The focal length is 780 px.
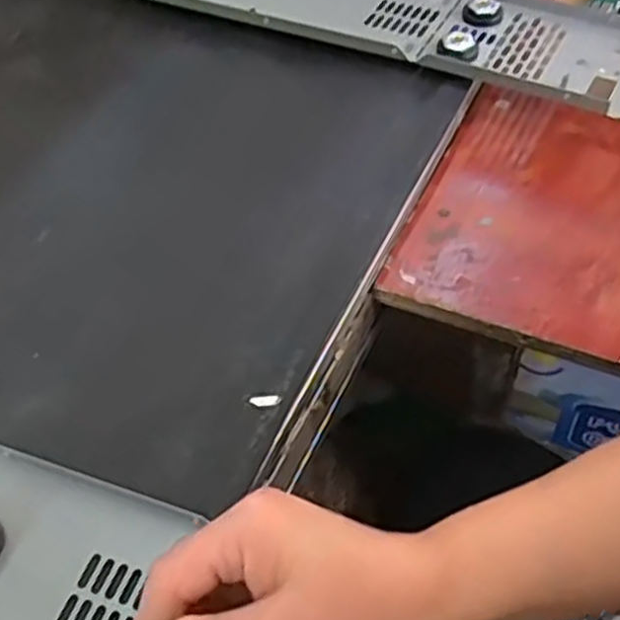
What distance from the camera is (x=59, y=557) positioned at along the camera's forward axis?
373mm

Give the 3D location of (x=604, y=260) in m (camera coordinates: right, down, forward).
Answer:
(0.189, -0.031, 0.504)

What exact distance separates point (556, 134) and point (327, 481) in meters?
0.636

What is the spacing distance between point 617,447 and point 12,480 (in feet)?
0.945

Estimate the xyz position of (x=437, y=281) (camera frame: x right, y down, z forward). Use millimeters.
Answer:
(82, -18, 502)

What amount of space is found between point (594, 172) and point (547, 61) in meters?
0.090

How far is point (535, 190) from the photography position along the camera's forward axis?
1.783 feet

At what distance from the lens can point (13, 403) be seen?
0.432 m

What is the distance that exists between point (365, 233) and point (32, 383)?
0.723ft

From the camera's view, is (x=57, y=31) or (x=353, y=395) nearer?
(x=57, y=31)

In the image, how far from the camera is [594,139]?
577 millimetres

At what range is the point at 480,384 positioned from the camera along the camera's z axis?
749 mm

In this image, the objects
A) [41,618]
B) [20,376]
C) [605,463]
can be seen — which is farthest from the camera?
[20,376]

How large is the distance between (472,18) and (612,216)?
7.69 inches

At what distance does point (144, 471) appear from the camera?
0.392 m

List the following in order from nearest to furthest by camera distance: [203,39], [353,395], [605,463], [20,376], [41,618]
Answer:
[605,463] < [41,618] < [20,376] < [203,39] < [353,395]

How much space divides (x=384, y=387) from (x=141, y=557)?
77.8 cm

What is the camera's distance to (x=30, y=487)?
15.44 inches

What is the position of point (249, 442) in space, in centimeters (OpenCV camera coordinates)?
(-3.2, 7.0, 41.0)

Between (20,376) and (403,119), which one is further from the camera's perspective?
(403,119)

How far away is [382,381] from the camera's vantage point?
1.127m

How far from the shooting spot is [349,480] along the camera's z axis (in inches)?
42.74

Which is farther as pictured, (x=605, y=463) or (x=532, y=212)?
(x=532, y=212)
